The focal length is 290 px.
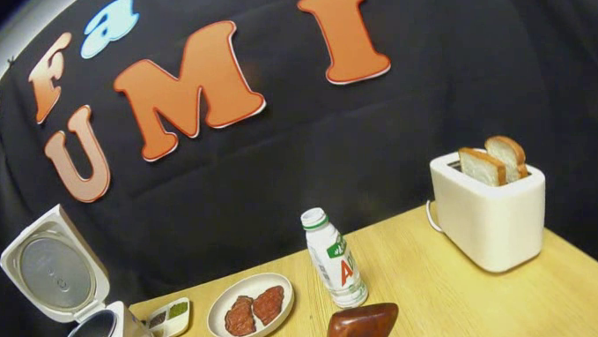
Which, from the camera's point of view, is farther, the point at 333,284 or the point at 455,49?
the point at 455,49

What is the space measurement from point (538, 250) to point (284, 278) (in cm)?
47.4

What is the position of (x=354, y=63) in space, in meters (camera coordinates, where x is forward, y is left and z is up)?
(0.628, -0.120, 0.290)

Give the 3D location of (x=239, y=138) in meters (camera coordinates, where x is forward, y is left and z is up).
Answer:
(0.679, 0.144, 0.084)

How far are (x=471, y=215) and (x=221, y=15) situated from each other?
735 mm

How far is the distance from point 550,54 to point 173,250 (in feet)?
4.17

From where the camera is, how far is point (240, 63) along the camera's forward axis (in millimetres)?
632

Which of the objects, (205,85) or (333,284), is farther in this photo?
(205,85)

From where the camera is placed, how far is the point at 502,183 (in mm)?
306

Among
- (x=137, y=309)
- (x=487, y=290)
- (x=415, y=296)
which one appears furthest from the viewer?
(x=137, y=309)

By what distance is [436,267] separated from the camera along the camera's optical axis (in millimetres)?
408

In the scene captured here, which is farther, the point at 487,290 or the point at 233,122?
the point at 233,122

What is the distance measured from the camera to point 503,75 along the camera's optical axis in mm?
598

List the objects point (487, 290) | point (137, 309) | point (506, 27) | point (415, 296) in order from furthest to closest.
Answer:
1. point (137, 309)
2. point (506, 27)
3. point (415, 296)
4. point (487, 290)

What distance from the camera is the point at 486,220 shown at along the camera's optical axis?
309 millimetres

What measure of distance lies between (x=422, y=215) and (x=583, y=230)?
54.9 centimetres

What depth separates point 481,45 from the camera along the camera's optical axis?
1.915 feet

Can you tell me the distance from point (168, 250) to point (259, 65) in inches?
24.82

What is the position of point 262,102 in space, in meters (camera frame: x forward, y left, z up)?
(0.655, 0.090, 0.178)

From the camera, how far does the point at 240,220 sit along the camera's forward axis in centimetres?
73.2

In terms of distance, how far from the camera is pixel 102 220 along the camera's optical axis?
2.443 feet

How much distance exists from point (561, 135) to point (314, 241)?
76.8cm

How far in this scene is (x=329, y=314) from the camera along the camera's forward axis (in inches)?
16.15
